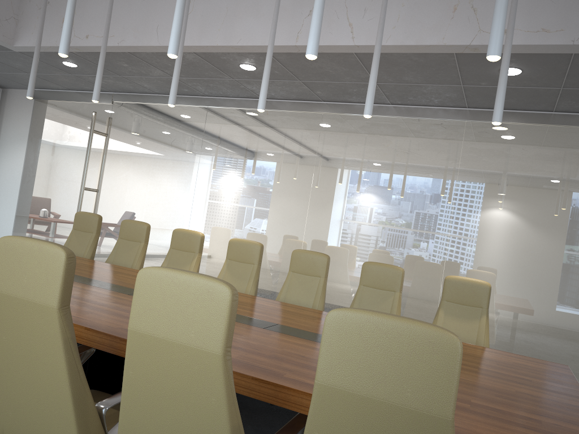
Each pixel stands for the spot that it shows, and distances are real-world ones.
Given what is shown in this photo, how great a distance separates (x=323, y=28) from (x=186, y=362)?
412 cm

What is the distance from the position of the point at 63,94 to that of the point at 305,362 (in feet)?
27.9

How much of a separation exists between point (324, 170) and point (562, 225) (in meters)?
3.14

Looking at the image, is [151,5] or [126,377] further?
[151,5]

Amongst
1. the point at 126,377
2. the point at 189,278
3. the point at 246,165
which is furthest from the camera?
the point at 246,165

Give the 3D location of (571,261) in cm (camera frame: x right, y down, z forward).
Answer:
(335, 53, 595)

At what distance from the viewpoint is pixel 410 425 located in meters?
1.52

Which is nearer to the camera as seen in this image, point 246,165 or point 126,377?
point 126,377

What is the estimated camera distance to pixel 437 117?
6663 mm

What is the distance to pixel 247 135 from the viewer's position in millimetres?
7806

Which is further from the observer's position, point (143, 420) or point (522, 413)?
point (522, 413)

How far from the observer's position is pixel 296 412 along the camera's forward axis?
4464 mm

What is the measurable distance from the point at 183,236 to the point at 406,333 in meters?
4.76

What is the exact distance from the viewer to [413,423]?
4.96 feet

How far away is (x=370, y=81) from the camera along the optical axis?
4.15 metres

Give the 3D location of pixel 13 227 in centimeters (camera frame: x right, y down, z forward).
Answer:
(-533, 20, 968)

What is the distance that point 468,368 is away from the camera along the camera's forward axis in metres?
3.26

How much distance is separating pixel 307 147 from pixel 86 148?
4.30 meters

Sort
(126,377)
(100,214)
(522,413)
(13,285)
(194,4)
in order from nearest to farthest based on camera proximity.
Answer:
1. (126,377)
2. (13,285)
3. (522,413)
4. (194,4)
5. (100,214)

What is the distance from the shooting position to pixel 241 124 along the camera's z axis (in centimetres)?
786

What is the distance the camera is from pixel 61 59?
23.7 feet

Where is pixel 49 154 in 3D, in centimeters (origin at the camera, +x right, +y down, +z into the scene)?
(-453, -118, 945)

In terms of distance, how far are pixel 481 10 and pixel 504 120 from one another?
2.20m
